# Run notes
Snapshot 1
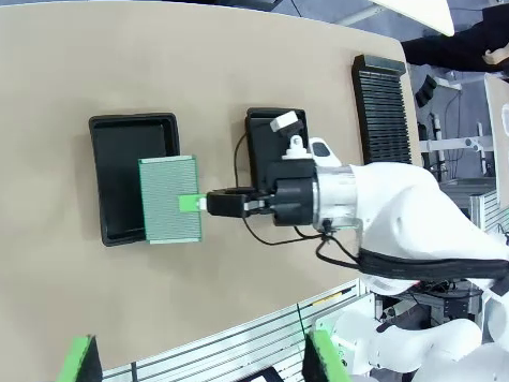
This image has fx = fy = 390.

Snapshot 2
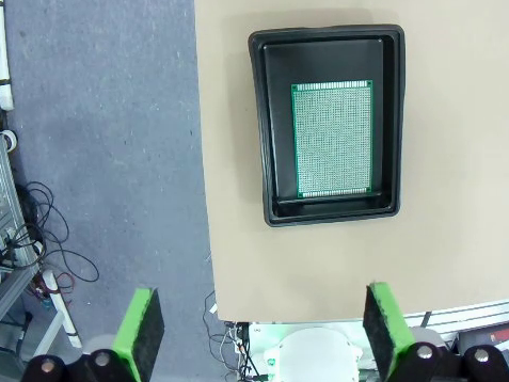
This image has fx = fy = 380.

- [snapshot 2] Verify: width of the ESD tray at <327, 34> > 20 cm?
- no
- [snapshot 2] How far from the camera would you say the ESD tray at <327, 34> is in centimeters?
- The camera is 31.8 cm from the ESD tray at <327, 34>.
